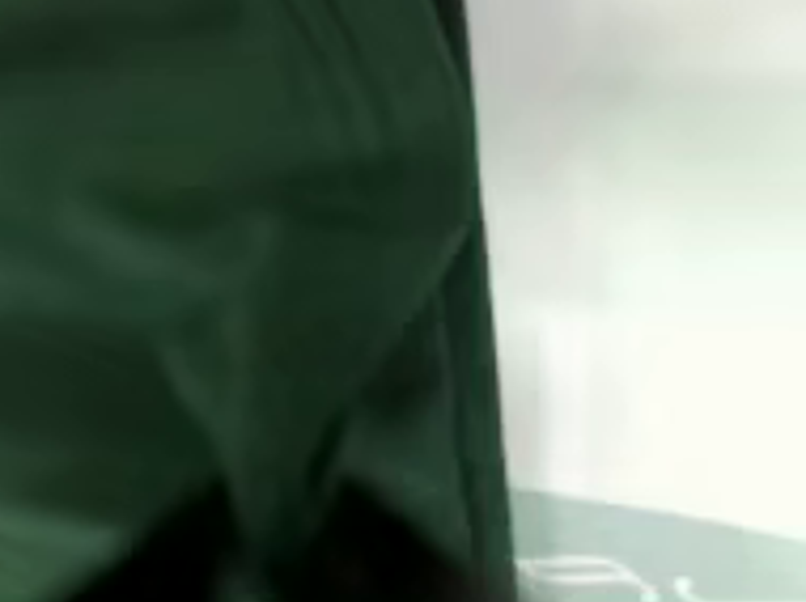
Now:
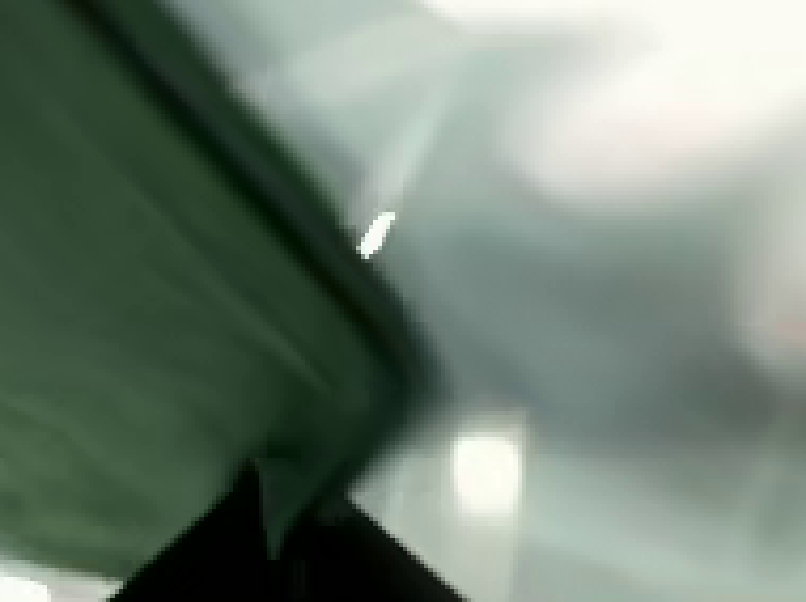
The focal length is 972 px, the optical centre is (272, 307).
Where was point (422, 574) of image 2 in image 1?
on the gripper
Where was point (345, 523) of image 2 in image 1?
on the gripper
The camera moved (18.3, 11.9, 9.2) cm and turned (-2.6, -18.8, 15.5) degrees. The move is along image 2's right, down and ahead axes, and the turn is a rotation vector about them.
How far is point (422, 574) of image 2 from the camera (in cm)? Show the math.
Same point in image 1: it moves with the camera, so can't triangulate
Estimated depth ≈ 14.2 cm
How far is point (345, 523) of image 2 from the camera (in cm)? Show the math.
Same point in image 1: it moves with the camera, so can't triangulate
Estimated depth ≈ 16.3 cm
